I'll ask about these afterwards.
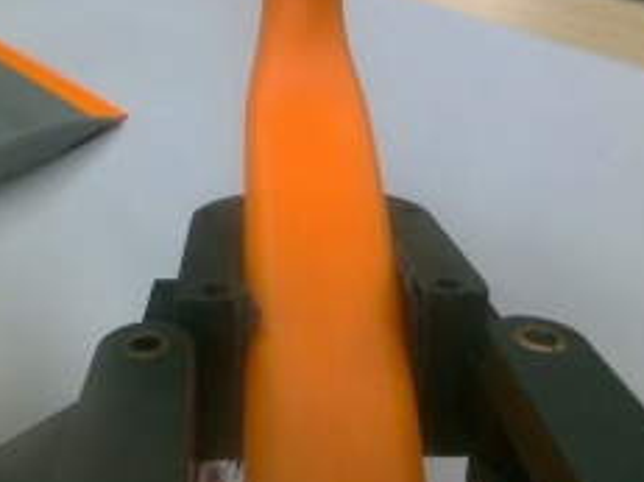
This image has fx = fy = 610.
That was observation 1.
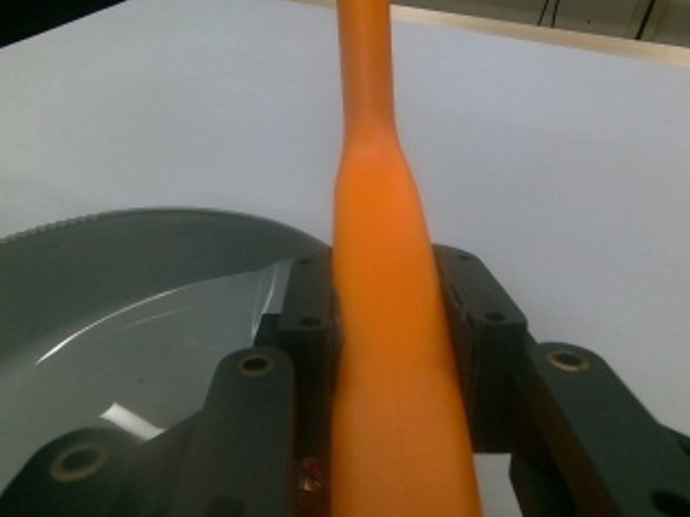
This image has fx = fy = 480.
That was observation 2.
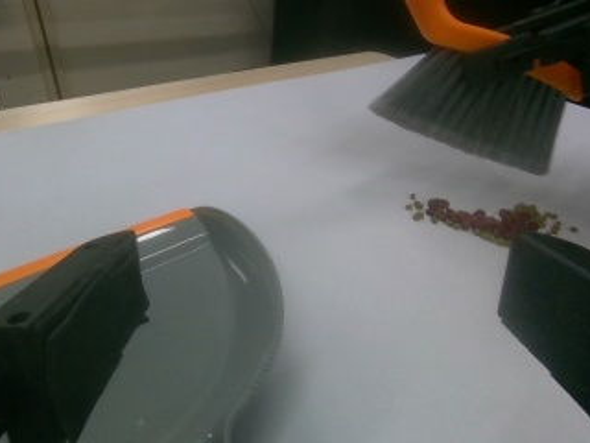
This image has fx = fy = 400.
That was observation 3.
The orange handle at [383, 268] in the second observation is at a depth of 9.7 centimetres.
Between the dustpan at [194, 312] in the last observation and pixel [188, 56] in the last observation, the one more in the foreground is the dustpan at [194, 312] in the last observation.
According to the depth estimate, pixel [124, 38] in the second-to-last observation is 39.4 centimetres from the camera.
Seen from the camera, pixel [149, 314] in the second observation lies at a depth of 18.1 centimetres.
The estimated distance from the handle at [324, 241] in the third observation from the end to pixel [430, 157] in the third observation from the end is 19.7 centimetres.
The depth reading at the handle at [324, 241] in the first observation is 7.6 centimetres.
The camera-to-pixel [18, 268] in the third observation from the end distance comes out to 22.9 centimetres.
